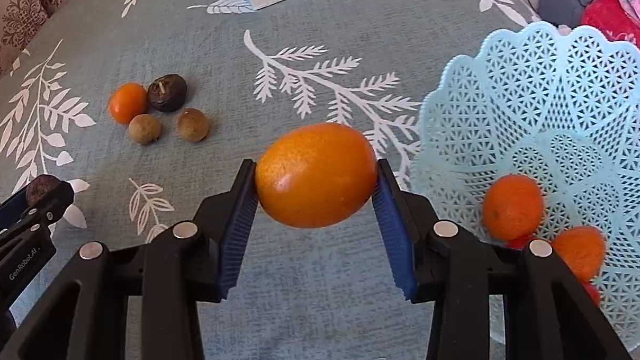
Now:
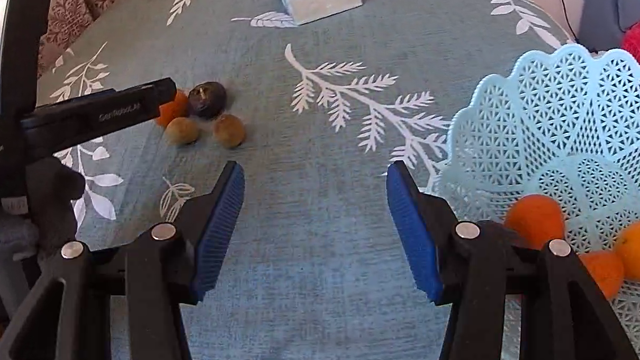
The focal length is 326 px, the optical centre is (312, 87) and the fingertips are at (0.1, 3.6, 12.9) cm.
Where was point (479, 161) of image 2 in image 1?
[451, 143]
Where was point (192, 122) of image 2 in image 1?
[154, 118]
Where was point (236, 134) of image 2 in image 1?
[200, 128]
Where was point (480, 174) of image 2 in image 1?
[454, 156]
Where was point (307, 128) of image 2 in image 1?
[272, 117]
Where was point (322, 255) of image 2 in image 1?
[300, 248]
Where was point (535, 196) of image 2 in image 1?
[511, 175]
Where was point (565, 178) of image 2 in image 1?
[538, 154]
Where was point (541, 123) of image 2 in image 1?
[511, 101]
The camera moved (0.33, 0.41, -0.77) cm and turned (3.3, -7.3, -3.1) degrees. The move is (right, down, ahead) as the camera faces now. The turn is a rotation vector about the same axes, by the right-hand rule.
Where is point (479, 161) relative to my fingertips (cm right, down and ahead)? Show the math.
Same point in image 1: (451, 143)
Lens distortion: too large to triangulate
Depth ~ 17.5 cm
Right of the camera ~ 10.1 cm
Down from the camera ~ 4.5 cm
Offset = (right, down, depth) - fingertips = (10.1, 4.5, 17.5) - (0.1, 3.6, 12.9) = (10.0, 0.9, 4.6) cm
Between the fingers? no
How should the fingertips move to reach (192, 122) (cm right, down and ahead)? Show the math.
Same point in image 1: (154, 118)
Lens distortion: too large to triangulate
Depth ~ 27.5 cm
Right of the camera ~ -10.6 cm
Down from the camera ~ 3.1 cm
Offset = (right, down, depth) - fingertips = (-10.6, 3.1, 27.5) - (0.1, 3.6, 12.9) = (-10.7, -0.5, 14.6) cm
Between the fingers? no
